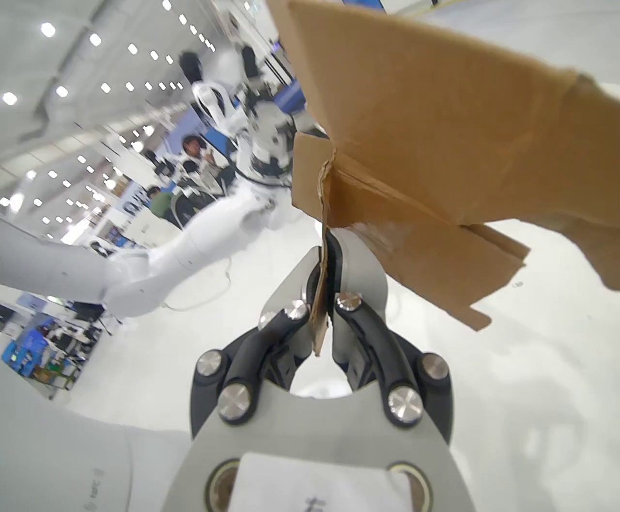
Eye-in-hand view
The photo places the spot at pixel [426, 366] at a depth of 7 centimetres.
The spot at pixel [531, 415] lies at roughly 22 centimetres from the camera.
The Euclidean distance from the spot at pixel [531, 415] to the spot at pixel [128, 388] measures 364 centimetres.
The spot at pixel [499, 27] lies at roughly 190 centimetres from the camera.
